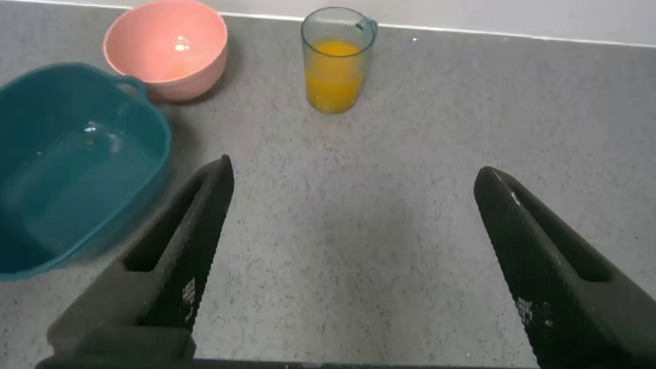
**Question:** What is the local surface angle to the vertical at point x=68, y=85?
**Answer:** 22°

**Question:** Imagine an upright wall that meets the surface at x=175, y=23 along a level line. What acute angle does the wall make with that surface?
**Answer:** 37°

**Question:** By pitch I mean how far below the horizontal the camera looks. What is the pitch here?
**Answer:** 63°

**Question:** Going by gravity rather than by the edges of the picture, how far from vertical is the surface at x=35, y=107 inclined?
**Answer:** 24°

